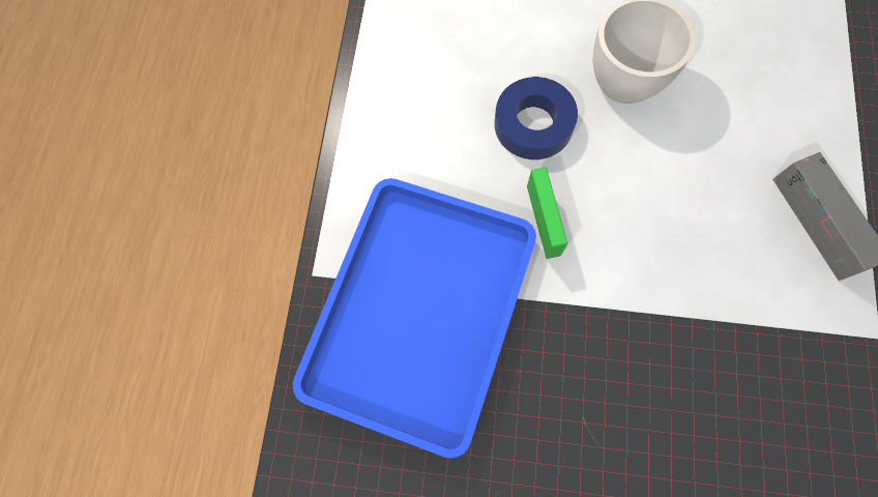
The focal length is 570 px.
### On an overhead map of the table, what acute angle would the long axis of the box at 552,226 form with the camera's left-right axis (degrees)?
79

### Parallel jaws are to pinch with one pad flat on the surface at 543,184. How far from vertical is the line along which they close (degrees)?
1

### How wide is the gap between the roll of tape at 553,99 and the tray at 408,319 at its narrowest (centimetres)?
5.7

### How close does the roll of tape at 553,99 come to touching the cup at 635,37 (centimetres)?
2.4

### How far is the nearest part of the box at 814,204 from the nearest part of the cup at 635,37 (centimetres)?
10.6

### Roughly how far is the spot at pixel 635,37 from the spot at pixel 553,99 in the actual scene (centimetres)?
9.0

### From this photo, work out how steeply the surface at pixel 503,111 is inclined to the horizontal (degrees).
0

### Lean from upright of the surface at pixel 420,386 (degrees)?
90

